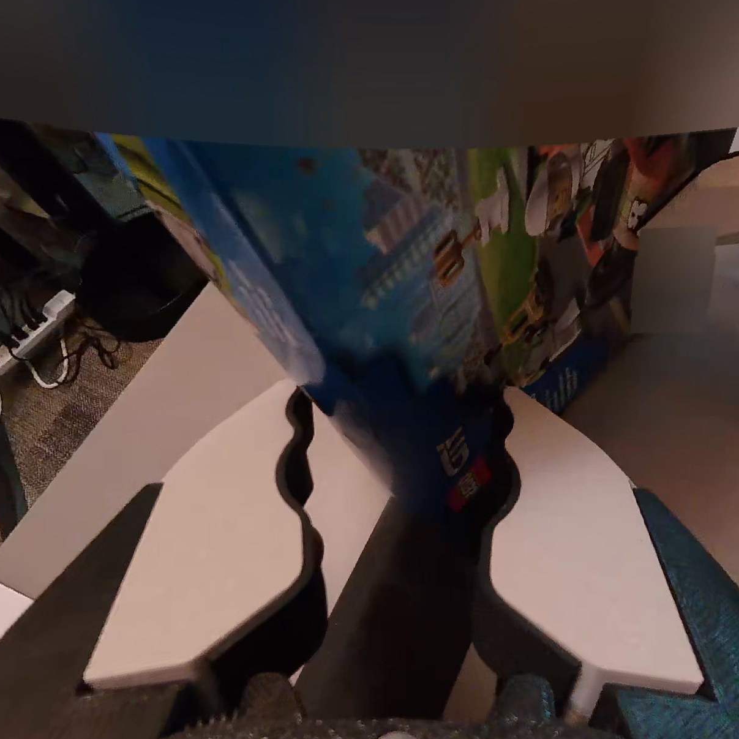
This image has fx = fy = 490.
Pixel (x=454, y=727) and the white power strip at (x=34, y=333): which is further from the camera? the white power strip at (x=34, y=333)
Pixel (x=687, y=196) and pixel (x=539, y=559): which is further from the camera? pixel (x=687, y=196)
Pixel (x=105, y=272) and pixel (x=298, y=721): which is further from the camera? pixel (x=105, y=272)
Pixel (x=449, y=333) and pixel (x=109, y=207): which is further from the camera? pixel (x=109, y=207)
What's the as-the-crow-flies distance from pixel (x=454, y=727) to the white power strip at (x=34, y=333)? 58.9 inches
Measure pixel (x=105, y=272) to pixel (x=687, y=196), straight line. 56.7 inches
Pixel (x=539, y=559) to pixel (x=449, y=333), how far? 2.1 inches
